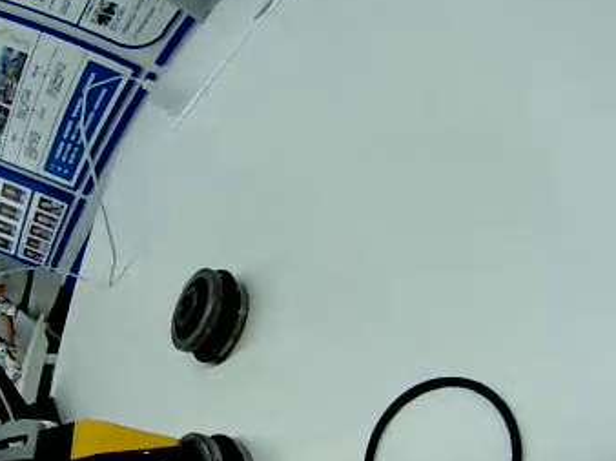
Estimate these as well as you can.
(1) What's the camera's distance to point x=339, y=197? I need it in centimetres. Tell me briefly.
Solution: The camera sees point x=339, y=197 at a depth of 16.0 cm.
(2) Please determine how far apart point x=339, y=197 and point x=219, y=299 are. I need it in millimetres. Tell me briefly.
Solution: The distance separating point x=339, y=197 and point x=219, y=299 is roughly 68 mm.
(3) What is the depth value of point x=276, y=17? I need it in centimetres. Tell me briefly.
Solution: Point x=276, y=17 appears at a camera distance of 37.4 cm.
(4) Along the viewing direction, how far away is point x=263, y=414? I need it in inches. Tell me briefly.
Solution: The distance between the lens and point x=263, y=414 is 5.2 in.
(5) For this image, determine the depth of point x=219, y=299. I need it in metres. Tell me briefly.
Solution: The distance between the lens and point x=219, y=299 is 0.164 m.
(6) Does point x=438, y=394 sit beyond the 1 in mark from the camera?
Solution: Yes.
